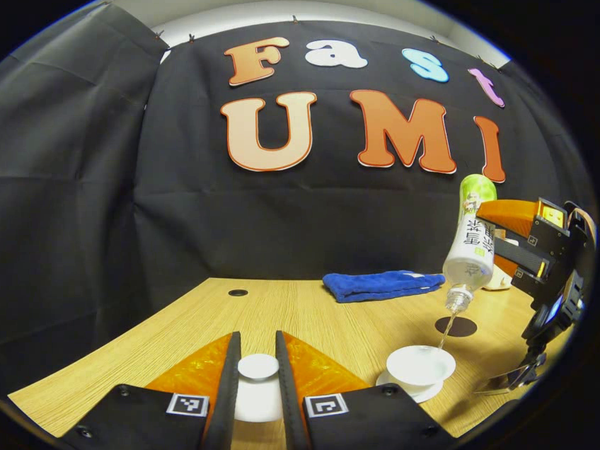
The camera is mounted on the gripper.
Prompt: How much greater is the camera distance to pixel (x=262, y=289) than to the counter at (x=298, y=313)?
Response: Approximately 160 mm

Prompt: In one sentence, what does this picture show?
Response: Two robotic grippers work over a wooden table, one tipping a bottle to pour into a white cup and the other holding a white object, with colourful letters on a black backdrop behind.

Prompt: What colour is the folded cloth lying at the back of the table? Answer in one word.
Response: Blue

Prompt: How far from the camera would you say the point at (x=257, y=367) is?
Response: Approximately 95 mm

Prompt: Pixel (x=126, y=226) further away than pixel (x=392, y=255)? True or false?
Response: False

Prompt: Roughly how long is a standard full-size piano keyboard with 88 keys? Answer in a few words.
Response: About 1.2 metres

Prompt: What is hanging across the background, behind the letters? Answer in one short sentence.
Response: It is a black cloth backdrop.

Prompt: Now determine: pixel (x=375, y=237) or pixel (x=382, y=347), which is farther from the camera?
Response: Pixel (x=375, y=237)

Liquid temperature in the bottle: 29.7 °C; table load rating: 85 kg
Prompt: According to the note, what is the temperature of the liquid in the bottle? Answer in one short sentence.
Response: The liquid in the bottle is at 29.7 °C.

